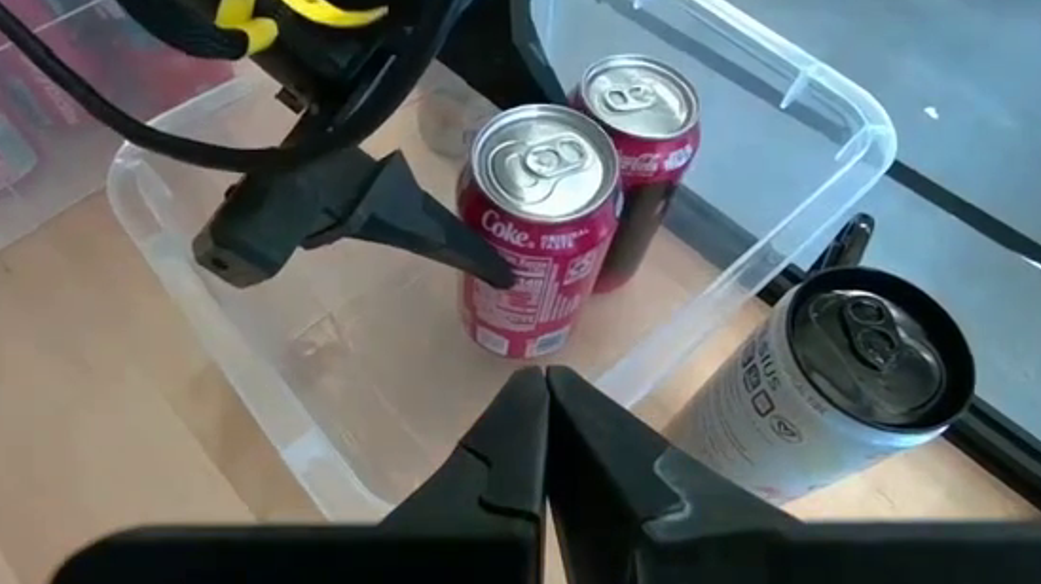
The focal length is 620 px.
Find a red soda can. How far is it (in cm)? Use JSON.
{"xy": [537, 196], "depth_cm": 22.7}
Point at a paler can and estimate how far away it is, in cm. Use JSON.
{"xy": [840, 387], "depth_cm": 17.5}
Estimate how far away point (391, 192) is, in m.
0.202
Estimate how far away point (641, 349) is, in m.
0.193
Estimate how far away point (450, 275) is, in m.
0.374
